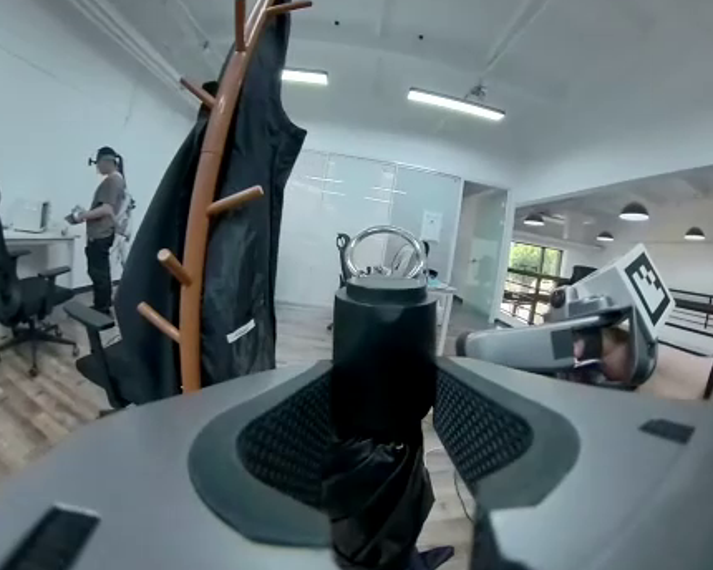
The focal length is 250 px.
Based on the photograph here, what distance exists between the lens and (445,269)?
155.78 inches

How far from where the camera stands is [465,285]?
4626 millimetres

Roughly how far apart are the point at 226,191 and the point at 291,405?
1.319ft

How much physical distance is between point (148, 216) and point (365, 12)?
3.335m

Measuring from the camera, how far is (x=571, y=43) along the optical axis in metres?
1.394

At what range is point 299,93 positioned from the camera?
328.3 cm

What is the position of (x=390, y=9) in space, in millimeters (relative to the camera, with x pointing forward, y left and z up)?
(1738, -319, 3032)

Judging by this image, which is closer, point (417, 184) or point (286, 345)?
point (286, 345)

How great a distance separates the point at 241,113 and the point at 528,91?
416.3 cm

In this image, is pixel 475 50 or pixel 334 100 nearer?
pixel 475 50

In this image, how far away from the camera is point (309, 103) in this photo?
3.360 metres

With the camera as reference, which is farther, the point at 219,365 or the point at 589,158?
the point at 589,158

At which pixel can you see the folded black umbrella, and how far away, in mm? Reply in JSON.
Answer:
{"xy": [383, 345], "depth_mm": 99}

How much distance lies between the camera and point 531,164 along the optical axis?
3.329 metres

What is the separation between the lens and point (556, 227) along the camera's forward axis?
13.155 ft

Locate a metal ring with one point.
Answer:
(383, 252)

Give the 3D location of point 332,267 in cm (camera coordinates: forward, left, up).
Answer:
(383.7, 37.1, 26.2)

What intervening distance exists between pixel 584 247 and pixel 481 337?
553.6 centimetres

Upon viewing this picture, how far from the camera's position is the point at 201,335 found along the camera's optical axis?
0.392 m
